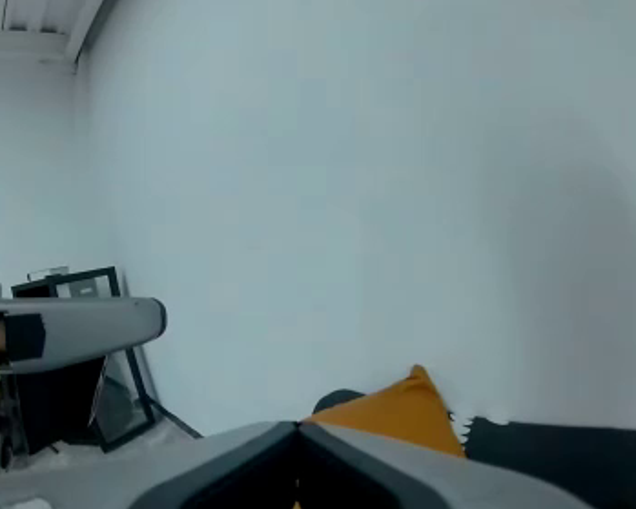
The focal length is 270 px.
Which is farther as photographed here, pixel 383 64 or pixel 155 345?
pixel 155 345

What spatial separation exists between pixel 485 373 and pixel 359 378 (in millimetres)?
269

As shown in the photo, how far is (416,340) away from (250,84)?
0.73m

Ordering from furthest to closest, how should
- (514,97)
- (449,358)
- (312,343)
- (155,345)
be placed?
1. (155,345)
2. (312,343)
3. (449,358)
4. (514,97)

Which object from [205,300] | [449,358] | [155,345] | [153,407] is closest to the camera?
[449,358]

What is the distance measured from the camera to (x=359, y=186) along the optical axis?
538 mm

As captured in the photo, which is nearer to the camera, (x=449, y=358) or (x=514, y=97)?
(x=514, y=97)

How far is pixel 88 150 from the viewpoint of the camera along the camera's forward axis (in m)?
1.48

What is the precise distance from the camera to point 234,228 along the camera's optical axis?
2.469 ft

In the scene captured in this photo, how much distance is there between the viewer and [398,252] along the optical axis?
51.2 cm

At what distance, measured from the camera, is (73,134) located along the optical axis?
151.3 cm

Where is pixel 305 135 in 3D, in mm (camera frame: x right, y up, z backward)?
(-26, 264, -592)

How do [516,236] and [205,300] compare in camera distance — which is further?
[205,300]

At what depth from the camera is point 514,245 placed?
39.9 cm

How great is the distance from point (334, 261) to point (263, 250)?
0.21 m

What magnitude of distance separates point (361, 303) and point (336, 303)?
62 millimetres

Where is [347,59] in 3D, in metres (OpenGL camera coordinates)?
(0.063, 0.401, -0.510)

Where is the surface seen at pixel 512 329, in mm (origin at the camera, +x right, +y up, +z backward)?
(335, -120, -407)

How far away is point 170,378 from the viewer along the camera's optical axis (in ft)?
3.85

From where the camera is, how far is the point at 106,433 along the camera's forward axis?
1117 millimetres

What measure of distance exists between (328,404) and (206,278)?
55.0 centimetres

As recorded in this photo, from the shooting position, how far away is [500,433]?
0.38m

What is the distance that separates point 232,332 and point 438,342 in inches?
24.06
